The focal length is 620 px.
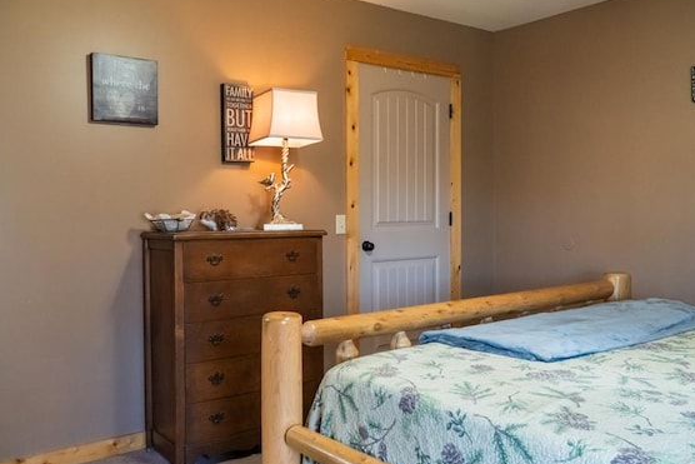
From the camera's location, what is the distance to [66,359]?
2.79 meters

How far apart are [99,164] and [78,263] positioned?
0.46 m

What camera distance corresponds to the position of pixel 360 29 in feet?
12.2

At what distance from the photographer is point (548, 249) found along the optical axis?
4101 mm

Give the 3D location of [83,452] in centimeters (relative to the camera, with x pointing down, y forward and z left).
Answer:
(100, 283, 121)

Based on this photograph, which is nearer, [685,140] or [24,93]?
[24,93]

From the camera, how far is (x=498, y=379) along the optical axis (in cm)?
156

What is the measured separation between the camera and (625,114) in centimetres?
366

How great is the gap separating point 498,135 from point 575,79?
2.24ft

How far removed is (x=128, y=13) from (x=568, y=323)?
2.37 metres

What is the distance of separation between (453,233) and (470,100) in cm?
94

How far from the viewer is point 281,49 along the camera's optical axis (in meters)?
3.40

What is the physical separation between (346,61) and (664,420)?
2842 millimetres

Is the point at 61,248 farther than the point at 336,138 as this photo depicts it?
No

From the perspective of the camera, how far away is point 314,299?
3.03 metres

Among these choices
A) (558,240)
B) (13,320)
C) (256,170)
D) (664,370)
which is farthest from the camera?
(558,240)

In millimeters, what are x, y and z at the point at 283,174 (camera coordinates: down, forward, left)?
(-299, 3211, 334)

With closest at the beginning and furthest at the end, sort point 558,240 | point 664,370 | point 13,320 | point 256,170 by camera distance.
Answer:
point 664,370 < point 13,320 < point 256,170 < point 558,240

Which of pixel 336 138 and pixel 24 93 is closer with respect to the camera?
pixel 24 93

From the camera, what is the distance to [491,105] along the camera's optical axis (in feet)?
14.6

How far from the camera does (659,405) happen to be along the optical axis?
52.9 inches

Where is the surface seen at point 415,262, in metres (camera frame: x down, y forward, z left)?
(0.19, 4.01, -0.44)

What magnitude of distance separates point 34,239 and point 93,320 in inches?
17.7
